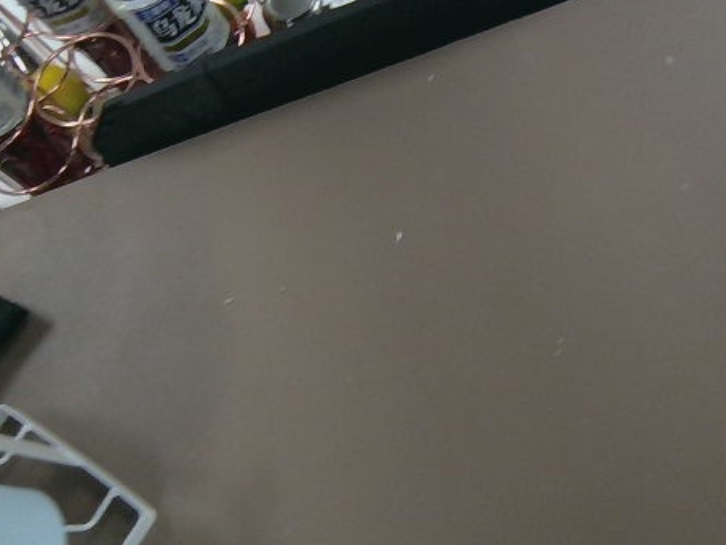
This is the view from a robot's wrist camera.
Tell me the distance from the viewpoint to the spot at <493, 3>. Roughly is fine.
21 in.
Camera-to-spot at <478, 24> range? Roughly is fine.
22 in.
Distance of the spot at <267, 542> from the lens? Roughly is fine.
17 in.
From this vantage point, how far off is the spot at <710, 302>? Roughly is fine.
16 in.
